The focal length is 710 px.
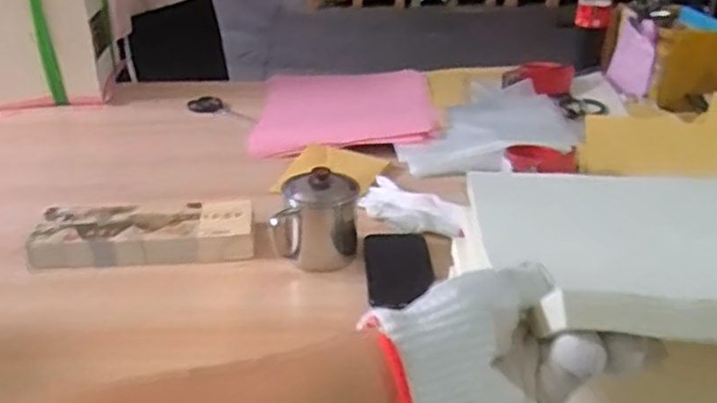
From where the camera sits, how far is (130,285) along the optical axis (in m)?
0.824

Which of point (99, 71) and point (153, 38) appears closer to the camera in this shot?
point (99, 71)

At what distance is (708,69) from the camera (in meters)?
1.291

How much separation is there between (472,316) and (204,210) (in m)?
0.616

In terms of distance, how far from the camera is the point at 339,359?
12.17 inches

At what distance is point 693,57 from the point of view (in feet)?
4.229

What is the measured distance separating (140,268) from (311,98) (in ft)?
1.978

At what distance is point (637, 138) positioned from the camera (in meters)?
1.113

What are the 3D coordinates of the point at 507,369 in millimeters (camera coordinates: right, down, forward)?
(71, 80, 343)

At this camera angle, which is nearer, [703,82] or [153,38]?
[703,82]

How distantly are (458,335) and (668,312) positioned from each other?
8.8 cm

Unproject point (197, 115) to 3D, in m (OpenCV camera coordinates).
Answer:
(-0.298, -0.159, 1.293)

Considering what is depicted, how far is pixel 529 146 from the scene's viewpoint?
3.450ft

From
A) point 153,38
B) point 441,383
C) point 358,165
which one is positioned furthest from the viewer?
point 153,38

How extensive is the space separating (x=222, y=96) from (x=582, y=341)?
1136 mm

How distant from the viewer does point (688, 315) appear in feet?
1.001

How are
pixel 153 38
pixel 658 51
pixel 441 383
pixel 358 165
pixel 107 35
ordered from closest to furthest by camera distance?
pixel 441 383 → pixel 358 165 → pixel 658 51 → pixel 107 35 → pixel 153 38

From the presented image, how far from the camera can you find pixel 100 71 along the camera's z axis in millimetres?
1332

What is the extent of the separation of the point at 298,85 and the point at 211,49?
1.307 ft

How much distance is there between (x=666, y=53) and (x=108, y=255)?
40.12 inches

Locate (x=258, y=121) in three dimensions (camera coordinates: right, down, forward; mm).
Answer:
(-182, -145, 1267)

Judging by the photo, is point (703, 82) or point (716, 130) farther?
point (703, 82)

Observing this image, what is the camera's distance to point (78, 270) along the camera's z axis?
2.702 ft
